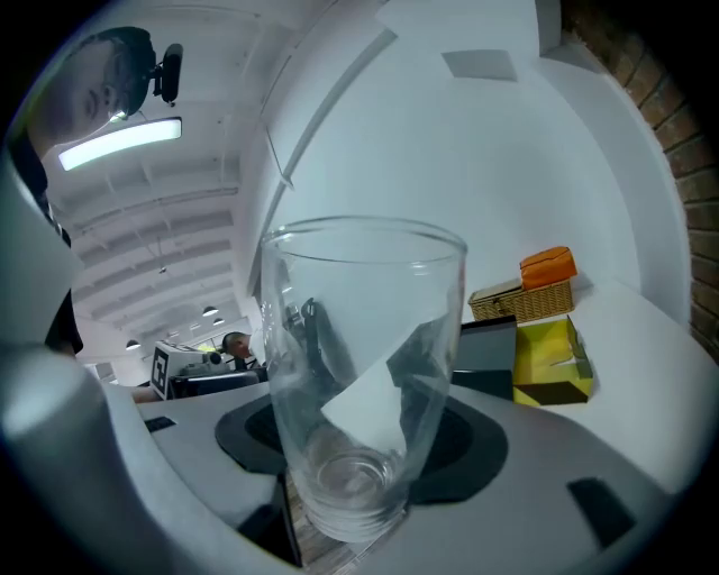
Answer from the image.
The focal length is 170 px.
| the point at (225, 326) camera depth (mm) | 5630 |
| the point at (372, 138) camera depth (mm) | 644 |
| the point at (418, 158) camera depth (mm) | 553 |
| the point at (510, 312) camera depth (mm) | 393 |
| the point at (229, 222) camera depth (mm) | 2909 |
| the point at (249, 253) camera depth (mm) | 2529 |
